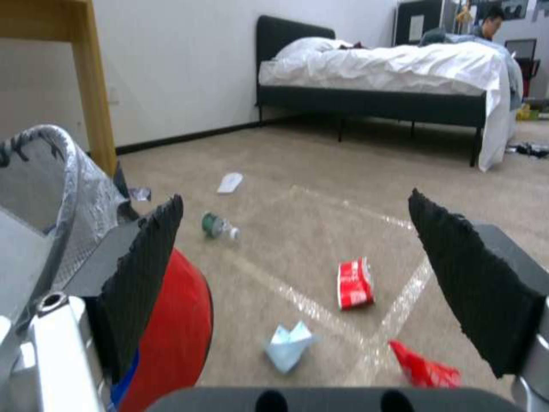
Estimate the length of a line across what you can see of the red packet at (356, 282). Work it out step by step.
Real span ≈ 8.7 cm
Opposite edges: (337, 287), (371, 279)
Span in pixels = √((371 - 337)² + (287 - 279)²) = 35 px
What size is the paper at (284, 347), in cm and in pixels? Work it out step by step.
Real span ≈ 10.0 cm
Opposite edges: (272, 362), (304, 324)
Span in pixels = √((304 - 272)² + (362 - 324)²) = 50 px
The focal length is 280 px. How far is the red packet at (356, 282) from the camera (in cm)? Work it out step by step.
Distance = focal length · real span / span in pixels = 280 · 8.7 / 35 = 69.6 cm
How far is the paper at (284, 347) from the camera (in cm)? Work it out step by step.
Distance = focal length · real span / span in pixels = 280 · 10.0 / 50 = 56.0 cm
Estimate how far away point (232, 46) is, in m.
2.64
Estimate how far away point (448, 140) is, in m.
2.28
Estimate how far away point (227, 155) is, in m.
2.02
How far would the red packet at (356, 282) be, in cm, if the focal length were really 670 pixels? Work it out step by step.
Distance = focal length · real span / span in pixels = 670 · 8.7 / 35 = 166.5 cm
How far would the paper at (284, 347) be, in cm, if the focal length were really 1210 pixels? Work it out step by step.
Distance = focal length · real span / span in pixels = 1210 · 10.0 / 50 = 242.0 cm
